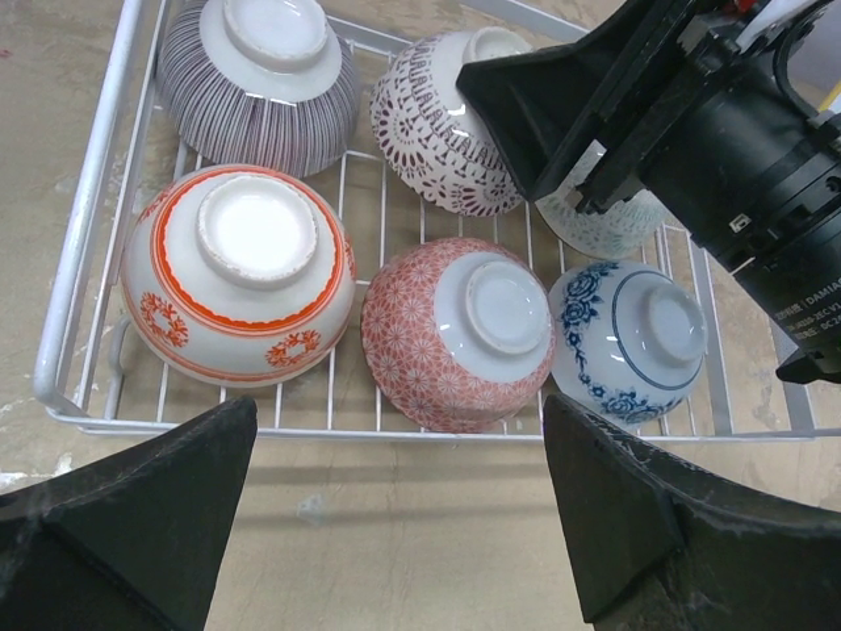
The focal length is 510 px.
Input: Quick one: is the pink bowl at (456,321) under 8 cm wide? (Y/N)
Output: N
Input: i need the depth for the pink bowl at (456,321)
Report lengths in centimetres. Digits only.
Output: 24.8
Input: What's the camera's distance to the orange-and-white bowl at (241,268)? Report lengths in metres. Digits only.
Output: 0.205
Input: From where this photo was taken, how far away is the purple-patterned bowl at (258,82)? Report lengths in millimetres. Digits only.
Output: 245
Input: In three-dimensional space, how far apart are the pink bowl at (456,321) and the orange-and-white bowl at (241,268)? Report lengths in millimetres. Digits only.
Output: 101
